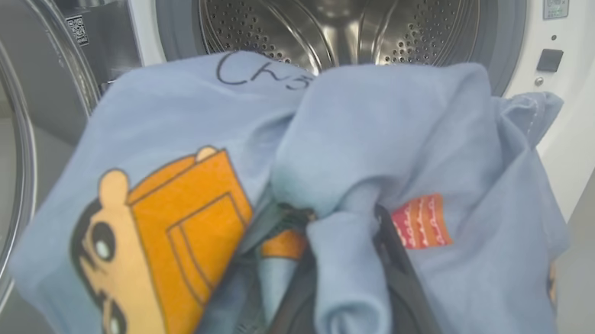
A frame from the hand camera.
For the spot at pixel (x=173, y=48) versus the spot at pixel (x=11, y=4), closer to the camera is the spot at pixel (x=11, y=4).
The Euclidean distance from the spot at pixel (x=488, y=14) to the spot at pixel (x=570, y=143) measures 165mm.
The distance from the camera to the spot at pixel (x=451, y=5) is 345mm.
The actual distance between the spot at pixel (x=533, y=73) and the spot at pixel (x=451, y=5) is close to 106mm.
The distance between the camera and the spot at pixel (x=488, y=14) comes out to 310mm.
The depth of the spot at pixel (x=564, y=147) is 349mm.
